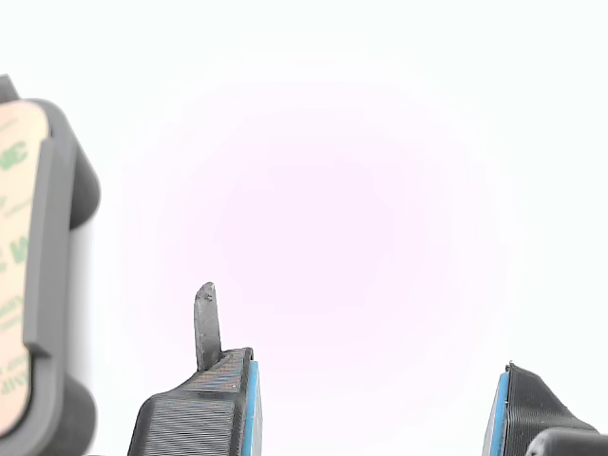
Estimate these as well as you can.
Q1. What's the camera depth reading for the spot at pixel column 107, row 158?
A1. 32.5 centimeters.

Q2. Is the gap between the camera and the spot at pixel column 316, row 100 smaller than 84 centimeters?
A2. Yes.

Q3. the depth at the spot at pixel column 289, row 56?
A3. 35.0 centimeters.

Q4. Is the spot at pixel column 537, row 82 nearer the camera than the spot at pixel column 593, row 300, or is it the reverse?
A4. The spot at pixel column 593, row 300.

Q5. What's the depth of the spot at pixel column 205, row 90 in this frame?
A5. 33.9 centimeters.

